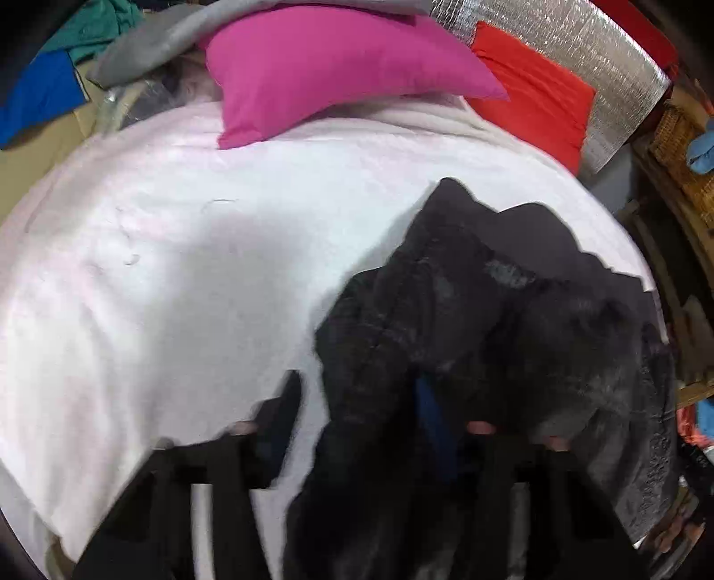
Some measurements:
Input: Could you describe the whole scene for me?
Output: A crumpled dark garment lies on a white cloth-covered surface, with the dark gripper reaching in from the bottom edge. A bright pink pillow and a red cushion-like item sit along the far side, near a shiny silver sheet. Around the edges there are blue and green fabrics on the left and a wicker basket on the right.
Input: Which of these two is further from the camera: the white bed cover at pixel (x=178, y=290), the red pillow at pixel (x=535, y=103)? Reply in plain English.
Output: The more distant is the red pillow.
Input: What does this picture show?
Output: It shows a robot gripper over a rumpled black garment on a white sheet, with a pink pillow and a red item behind it.
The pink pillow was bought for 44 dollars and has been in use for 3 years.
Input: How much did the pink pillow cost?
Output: 44 dollars
